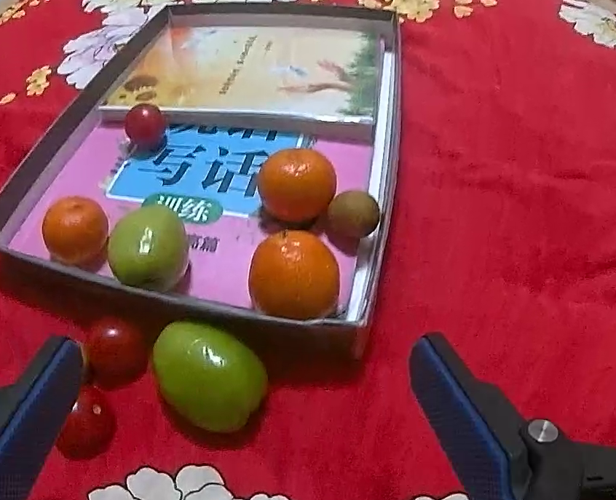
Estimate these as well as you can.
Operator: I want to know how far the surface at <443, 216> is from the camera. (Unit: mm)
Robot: About 241 millimetres
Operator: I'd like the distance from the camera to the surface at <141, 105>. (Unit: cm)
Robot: About 27.6 centimetres
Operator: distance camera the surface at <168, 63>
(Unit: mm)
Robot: About 342 millimetres
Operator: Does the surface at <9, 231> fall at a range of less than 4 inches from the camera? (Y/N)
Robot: N
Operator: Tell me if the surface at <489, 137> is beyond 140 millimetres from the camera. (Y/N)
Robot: Y
